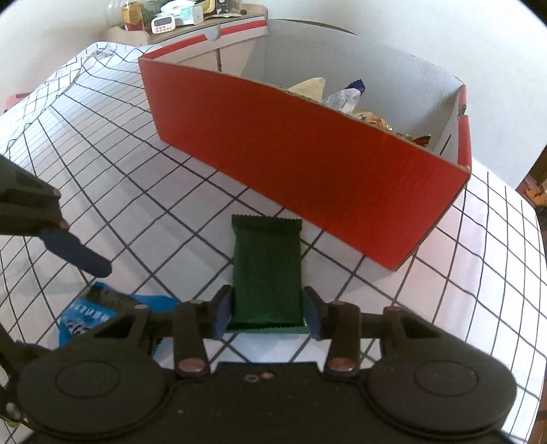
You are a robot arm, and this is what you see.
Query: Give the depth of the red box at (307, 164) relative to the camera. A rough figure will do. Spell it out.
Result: fifteen centimetres
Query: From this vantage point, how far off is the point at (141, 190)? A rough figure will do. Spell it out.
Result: twenty-two centimetres
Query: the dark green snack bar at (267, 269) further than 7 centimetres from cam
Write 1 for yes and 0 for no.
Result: 1
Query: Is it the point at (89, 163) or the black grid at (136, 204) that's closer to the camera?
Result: the black grid at (136, 204)
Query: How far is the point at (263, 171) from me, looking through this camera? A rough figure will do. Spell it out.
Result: nineteen centimetres
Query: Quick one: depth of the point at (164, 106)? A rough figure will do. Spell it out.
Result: twenty-one centimetres
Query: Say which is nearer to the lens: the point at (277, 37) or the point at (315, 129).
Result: the point at (315, 129)
